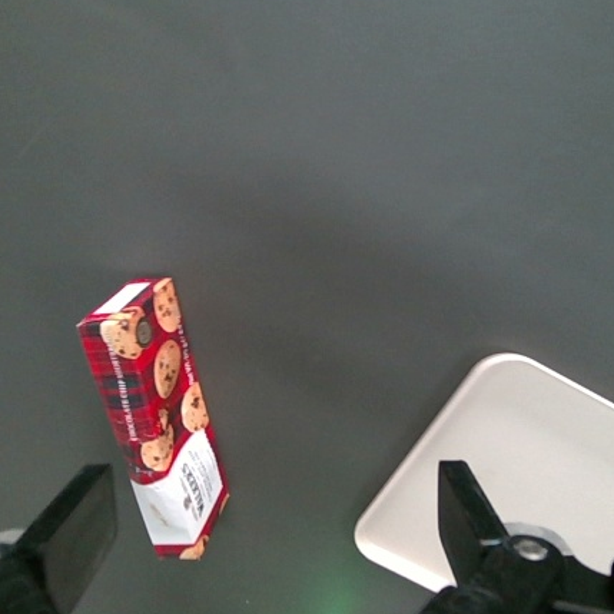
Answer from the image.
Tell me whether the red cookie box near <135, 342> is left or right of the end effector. Left
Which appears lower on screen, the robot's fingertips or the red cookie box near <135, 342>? The robot's fingertips
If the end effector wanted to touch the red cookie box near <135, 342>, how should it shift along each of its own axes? Left: 12.7 cm, down: 3.7 cm, forward: 27.2 cm
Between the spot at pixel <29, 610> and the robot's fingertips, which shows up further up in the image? The robot's fingertips
